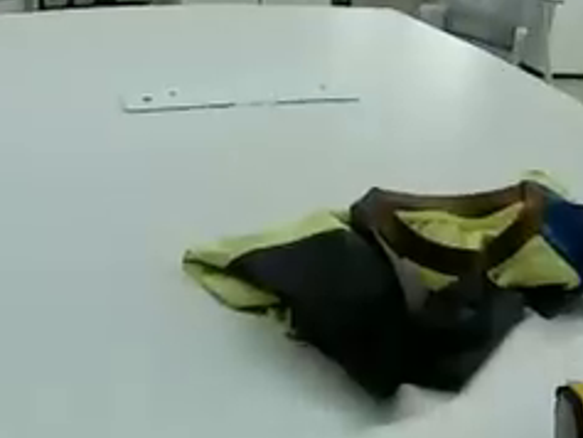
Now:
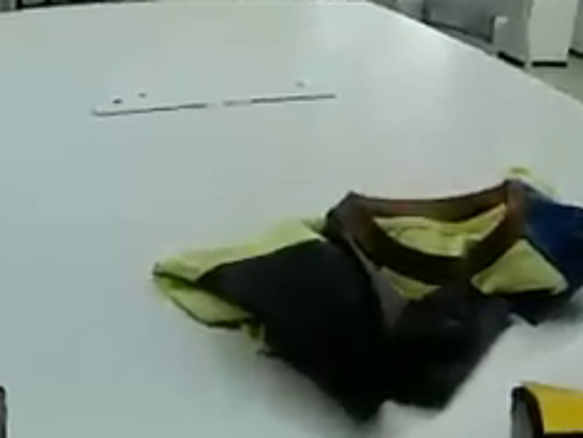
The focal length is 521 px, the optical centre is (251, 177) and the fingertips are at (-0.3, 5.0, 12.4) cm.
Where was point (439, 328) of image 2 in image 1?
[456, 318]
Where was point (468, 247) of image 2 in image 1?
[486, 242]
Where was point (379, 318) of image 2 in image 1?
[401, 306]
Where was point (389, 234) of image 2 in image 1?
[411, 227]
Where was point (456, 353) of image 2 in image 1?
[472, 342]
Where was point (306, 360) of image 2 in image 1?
[330, 344]
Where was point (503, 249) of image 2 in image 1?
[518, 245]
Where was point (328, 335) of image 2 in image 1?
[352, 321]
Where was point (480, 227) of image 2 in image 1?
[497, 224]
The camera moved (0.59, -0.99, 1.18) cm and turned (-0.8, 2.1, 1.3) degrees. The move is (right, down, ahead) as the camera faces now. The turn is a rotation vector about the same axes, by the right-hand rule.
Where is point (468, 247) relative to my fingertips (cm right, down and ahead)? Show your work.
Match in image 1: (486, 242)
Lens distortion: large, but it mostly cancels out here
Without the rotation = (486, 242) rotated by (0.8, -2.1, -1.3) degrees = (464, 229)
Parallax in y = 229 - 247 = -18 px
Pixels from centre = 229 - 177 = 52 px
Depth = (focal length * move down - pixels from centre * move ahead) / parallax = (521 * (-0.99) - 52 * 1.18) / (-18) = (-515.79 - 61.36) / (-18) = -577.15 / (-18) = 32.1 cm
Right of the camera ~ 14.3 cm
Down from the camera ~ 4.6 cm
Offset = (right, down, depth) - fingertips = (14.3, 4.6, 32.1) - (-0.3, 5.0, 12.4) = (14.6, -0.4, 19.7) cm
Would closing now pinch that exact spot? no
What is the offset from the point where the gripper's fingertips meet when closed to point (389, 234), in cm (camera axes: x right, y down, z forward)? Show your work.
Match in image 1: (411, 227)
Lens distortion: too large to triangulate
Estimated depth ~ 30.6 cm
Right of the camera ~ 8.3 cm
Down from the camera ~ 3.5 cm
Offset = (right, down, depth) - fingertips = (8.3, 3.5, 30.6) - (-0.3, 5.0, 12.4) = (8.6, -1.5, 18.2) cm
Would closing now pinch that exact spot? no
